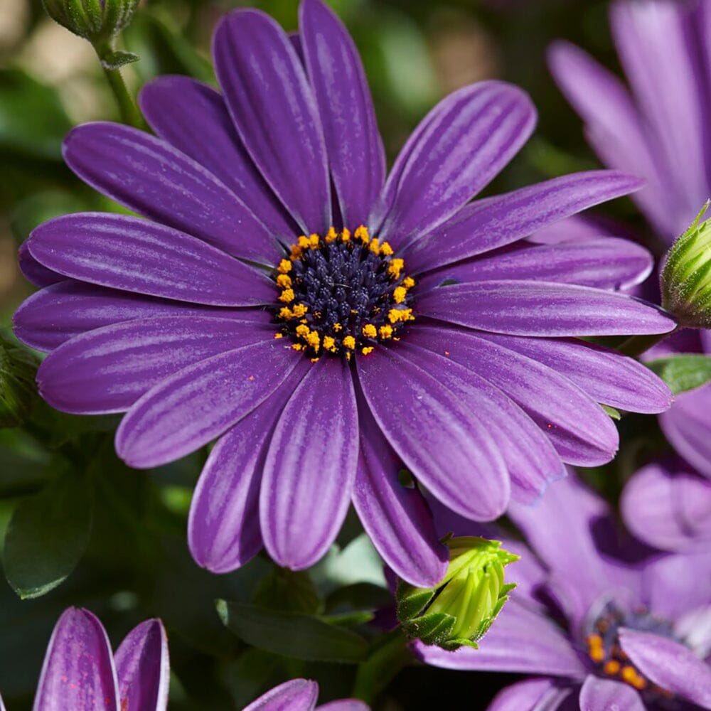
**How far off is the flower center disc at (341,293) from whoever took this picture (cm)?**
Maybe 15.7 cm.

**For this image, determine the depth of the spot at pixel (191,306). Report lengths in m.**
Its depth is about 0.147 m.

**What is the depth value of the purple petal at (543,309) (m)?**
Roughly 0.144 m from the viewpoint.

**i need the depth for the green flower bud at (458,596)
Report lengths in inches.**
The depth is 5.4 in.

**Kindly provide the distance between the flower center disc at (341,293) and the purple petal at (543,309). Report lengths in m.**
They're about 0.024 m apart.

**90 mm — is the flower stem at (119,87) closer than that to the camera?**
no

